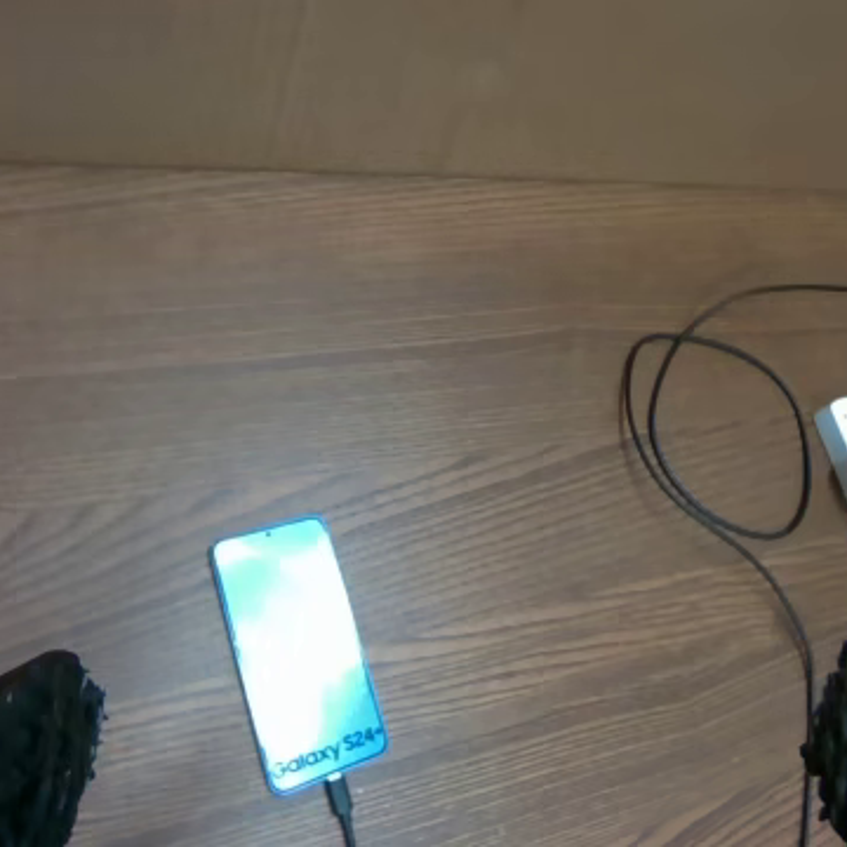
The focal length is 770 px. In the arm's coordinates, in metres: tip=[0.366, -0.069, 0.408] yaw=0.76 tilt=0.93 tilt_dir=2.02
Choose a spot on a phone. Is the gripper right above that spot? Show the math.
Phone: at (297, 650)
Spot straight below the gripper: (204, 743)
Error right in the picture ≈ 0.049 m
Error up in the picture ≈ 0.056 m
Picture right, in the arm's axes = (cos(yaw), sin(yaw)) = (cos(0.76), sin(0.76)) = (0.725, 0.689)
Picture up, in the arm's axes = (-sin(yaw), cos(yaw)) = (-0.689, 0.725)
Move = error right · picture right + error up · picture up = 0.049 · (0.725, 0.689) + 0.056 · (-0.689, 0.725) = (-0.003, 0.074) m
Goal = tip + move = (0.366, -0.069) + (-0.003, 0.074) = (0.363, 0.005) m
Length of the move = √((-0.003)² + 0.074²) = 0.074 m
Lined up (within 0.02 m)? 0.074 ≥ 0.02, so no
